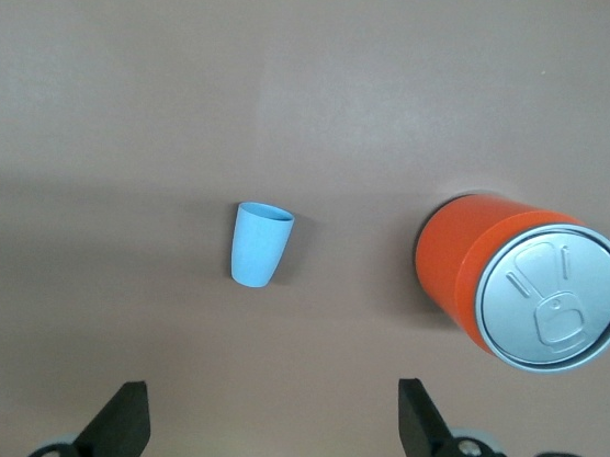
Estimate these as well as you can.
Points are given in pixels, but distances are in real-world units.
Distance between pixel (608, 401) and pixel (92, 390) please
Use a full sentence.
The actual distance between pixel (608, 401) and pixel (92, 390) is close to 84.2 cm.
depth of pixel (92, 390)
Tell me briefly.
The depth of pixel (92, 390) is 67.5 cm.
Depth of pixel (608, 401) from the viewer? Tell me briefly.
Pixel (608, 401) is at a depth of 69.3 cm.
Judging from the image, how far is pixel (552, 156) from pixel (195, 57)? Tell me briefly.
The distance from pixel (552, 156) to pixel (195, 57) is 52.7 cm.
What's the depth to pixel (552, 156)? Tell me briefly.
Judging by eye, pixel (552, 156) is 61.5 cm from the camera.
